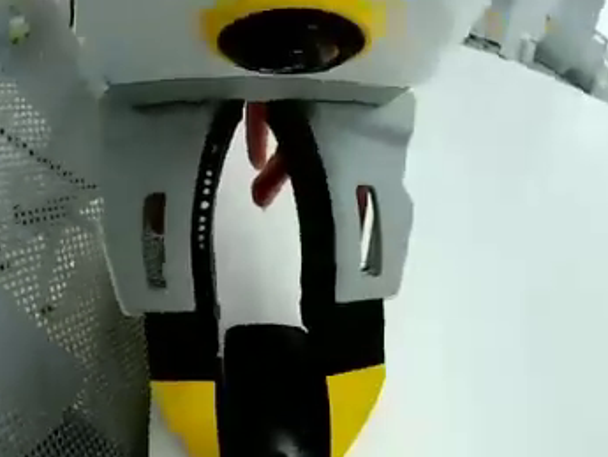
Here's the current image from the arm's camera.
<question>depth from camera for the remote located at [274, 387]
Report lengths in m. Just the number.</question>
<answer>0.140</answer>
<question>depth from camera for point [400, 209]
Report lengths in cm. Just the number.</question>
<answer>10.8</answer>
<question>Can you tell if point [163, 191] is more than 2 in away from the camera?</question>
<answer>yep</answer>
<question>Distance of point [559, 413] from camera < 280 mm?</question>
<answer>yep</answer>
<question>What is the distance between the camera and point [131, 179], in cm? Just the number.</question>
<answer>9.2</answer>
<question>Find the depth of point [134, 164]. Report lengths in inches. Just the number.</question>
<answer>3.6</answer>
